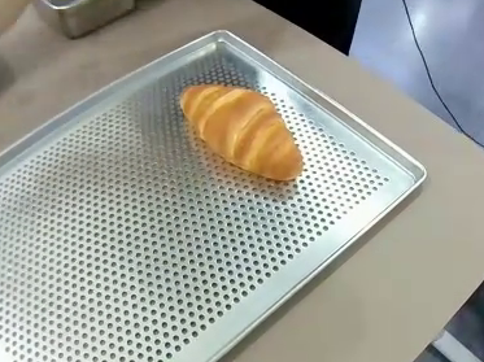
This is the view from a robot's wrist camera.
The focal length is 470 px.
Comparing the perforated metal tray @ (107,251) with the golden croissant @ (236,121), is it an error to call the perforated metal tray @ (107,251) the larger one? no
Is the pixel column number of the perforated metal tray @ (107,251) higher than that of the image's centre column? no
